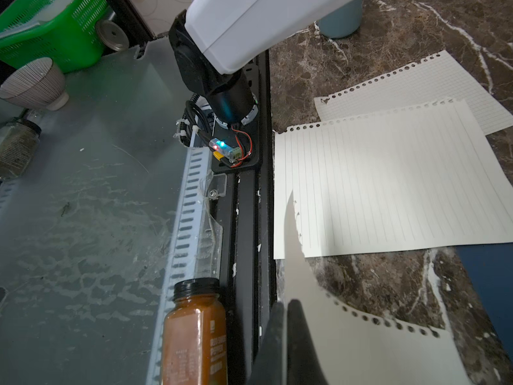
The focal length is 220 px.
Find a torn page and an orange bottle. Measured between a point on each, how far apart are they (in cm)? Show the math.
Torn page: pixel (363, 340), depth ≈ 19.2 cm
Orange bottle: pixel (196, 335), depth ≈ 17.8 cm
Offset in the image plane ≈ 14.3 cm
Depth offset = 19.2 − 17.8 = 1.4 cm
Distance = √(offset in the image plane² + depth offset²) = √(14.3² + 1.4²) = 14.4 cm
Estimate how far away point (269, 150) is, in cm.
31.4
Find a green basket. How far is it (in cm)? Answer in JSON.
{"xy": [44, 30], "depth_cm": 40.4}
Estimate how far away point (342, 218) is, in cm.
24.5
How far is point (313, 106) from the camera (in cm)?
32.7
